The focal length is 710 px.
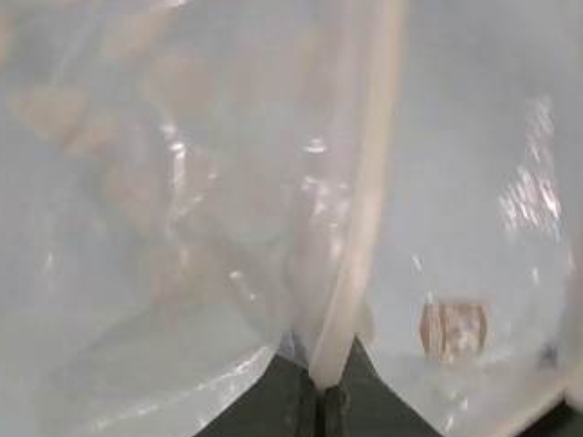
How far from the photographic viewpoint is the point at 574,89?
1.302 feet

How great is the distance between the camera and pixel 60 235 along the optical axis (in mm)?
333

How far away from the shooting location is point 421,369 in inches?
15.17

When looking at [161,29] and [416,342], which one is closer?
[161,29]

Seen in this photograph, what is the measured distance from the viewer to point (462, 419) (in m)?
0.386

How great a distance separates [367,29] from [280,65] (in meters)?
0.050

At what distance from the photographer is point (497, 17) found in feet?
1.257

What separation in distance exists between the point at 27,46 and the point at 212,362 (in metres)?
0.169

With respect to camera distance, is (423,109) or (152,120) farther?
(423,109)

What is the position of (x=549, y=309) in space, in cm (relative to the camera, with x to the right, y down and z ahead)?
(15.3, 5.4, 40.7)

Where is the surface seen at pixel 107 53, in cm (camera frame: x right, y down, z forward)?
(-8.5, -7.7, 33.7)

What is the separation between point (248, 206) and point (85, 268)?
0.265 feet

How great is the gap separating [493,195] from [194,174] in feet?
0.556

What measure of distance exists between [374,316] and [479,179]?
96mm

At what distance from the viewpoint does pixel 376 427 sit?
8.9 cm

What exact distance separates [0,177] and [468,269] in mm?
247

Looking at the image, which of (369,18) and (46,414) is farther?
(369,18)

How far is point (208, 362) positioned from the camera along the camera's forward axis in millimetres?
333

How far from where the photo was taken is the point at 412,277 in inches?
15.22

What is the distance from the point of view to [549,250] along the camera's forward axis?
406 mm

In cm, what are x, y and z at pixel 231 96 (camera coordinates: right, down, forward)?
(-2.8, -5.9, 34.7)
